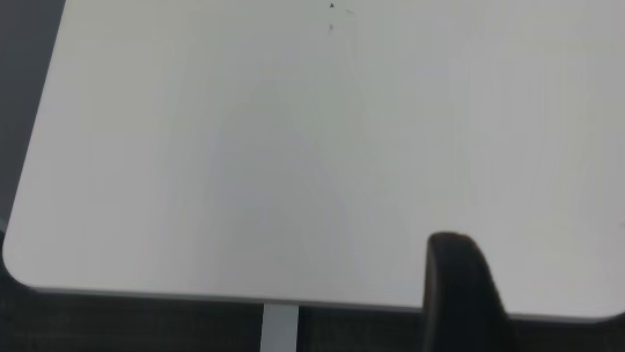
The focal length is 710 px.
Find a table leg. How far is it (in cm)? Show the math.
Pixel: (278, 351)
Edge pixels: (260, 347), (295, 349)
Apparent size = √((295 − 260)² + (349 − 347)²) = 35 px
True size ≈ 6.3 cm
Depth = focal length × true size ÷ apparent size = 710 × 6.3 ÷ 35 = 127.8 cm
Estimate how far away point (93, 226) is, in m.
0.50
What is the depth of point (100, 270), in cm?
48.6
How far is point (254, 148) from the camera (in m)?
0.52
